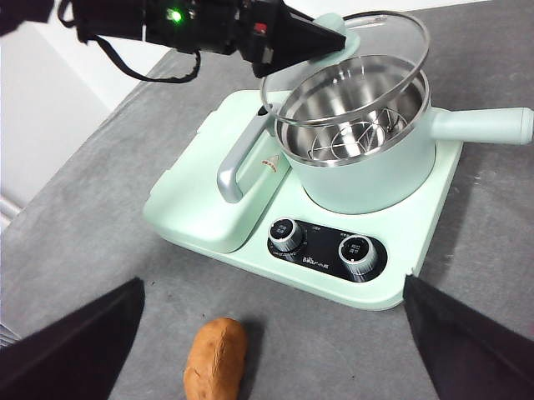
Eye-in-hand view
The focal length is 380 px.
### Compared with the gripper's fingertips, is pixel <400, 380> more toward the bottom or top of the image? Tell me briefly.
Pixel <400, 380> is closer to the bottom edge than the gripper's fingertips.

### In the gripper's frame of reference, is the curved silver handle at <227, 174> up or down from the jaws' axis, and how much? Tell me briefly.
The gripper should go 6 cm down.

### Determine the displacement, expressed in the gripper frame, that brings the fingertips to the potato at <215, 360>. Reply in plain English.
6 cm left, 21 cm down and 18 cm forward, relative to the hand.

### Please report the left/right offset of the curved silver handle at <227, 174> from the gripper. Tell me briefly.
It comes to 5 cm left.

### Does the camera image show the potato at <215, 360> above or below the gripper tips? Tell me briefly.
The potato at <215, 360> appears below the gripper tips in the camera image.

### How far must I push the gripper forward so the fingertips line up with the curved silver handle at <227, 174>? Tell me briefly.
I'd say 30 cm.

